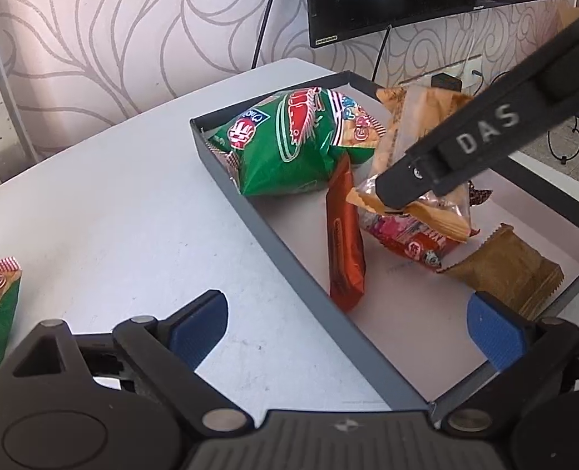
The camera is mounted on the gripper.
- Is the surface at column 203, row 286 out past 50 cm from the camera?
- no
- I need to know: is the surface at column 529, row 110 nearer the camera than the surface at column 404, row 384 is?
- yes
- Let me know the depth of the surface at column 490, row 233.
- 24.2 cm
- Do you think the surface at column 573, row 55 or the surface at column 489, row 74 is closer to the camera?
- the surface at column 573, row 55
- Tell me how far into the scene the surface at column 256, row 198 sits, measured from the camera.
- 31.9 cm
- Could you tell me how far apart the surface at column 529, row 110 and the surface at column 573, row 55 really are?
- 1.9 cm
